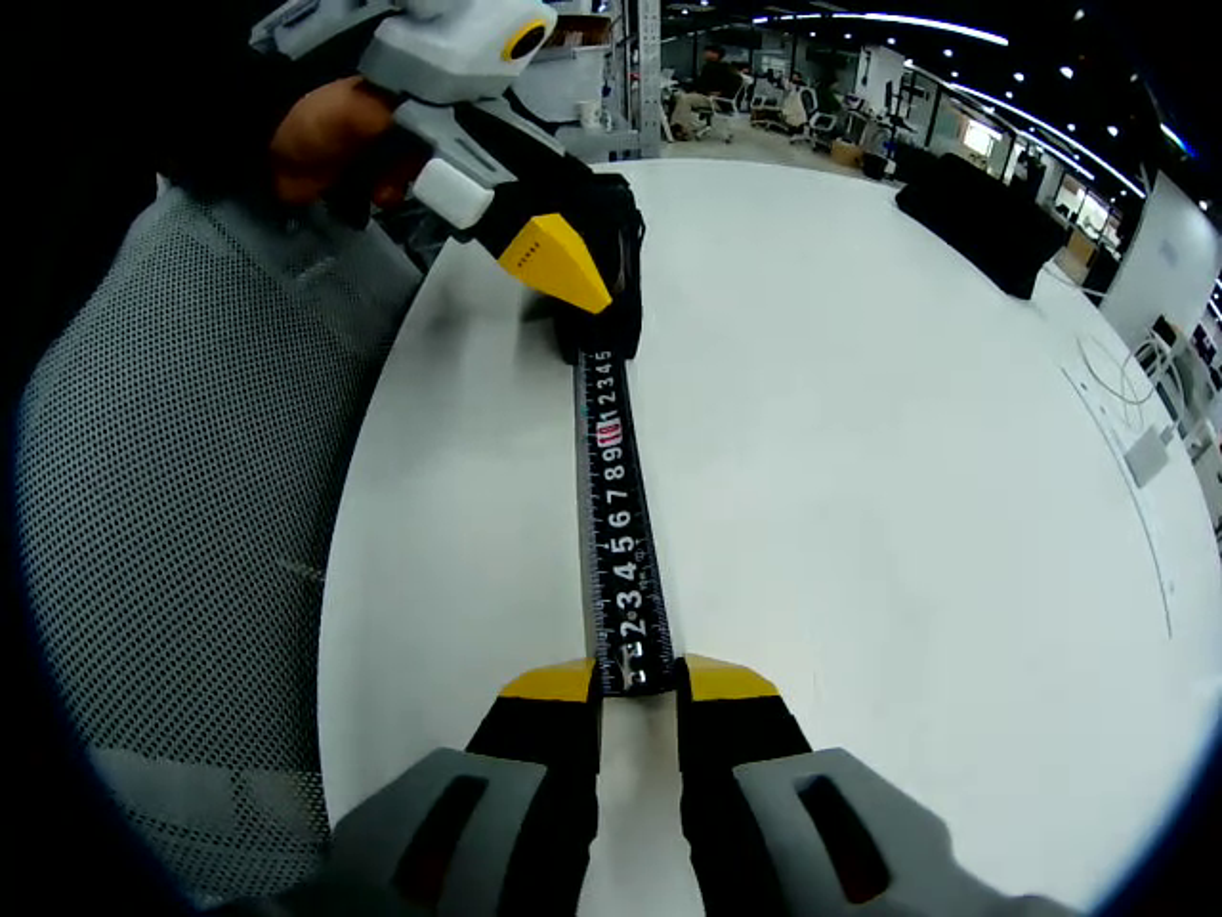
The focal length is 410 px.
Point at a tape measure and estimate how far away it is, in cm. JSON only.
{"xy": [634, 654], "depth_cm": 11.5}
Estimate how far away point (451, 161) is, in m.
0.115
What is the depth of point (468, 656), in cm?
12.6
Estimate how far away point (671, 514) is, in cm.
15.4
